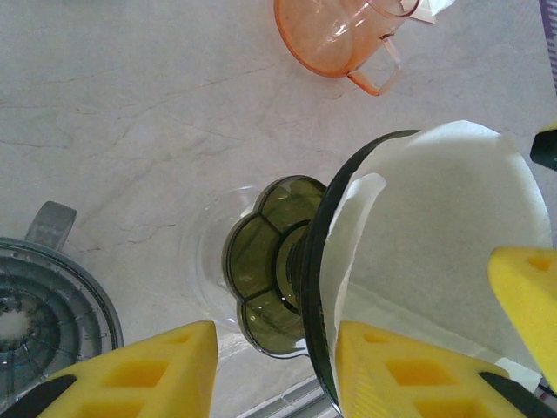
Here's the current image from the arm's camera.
pixel (539, 97) range from camera	51.4 centimetres
pixel (271, 131) depth	28.8 centimetres
range to pixel (70, 42)	22.0 centimetres
3D distance between pixel (539, 97) and pixel (295, 105)	44.7 centimetres
pixel (60, 353) to pixel (308, 115) dist	25.3 centimetres
d(pixel (271, 131), pixel (345, 156))	8.0 centimetres
